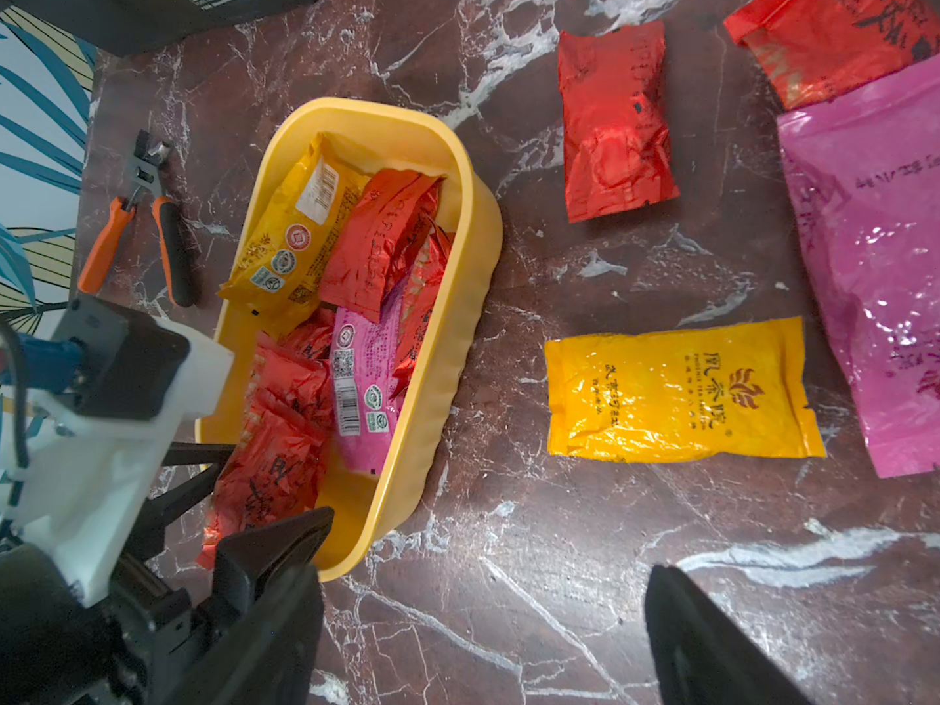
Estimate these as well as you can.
Prompt: Would a person facing the camera need to reach to their right to get the pink tea bag seen at (911, 276)?
Response: No

Prompt: Tapping the pink tea bag seen at (911, 276) on its left edge sends it which way, away from the centre or toward the centre of the image?
Response: Away from the centre

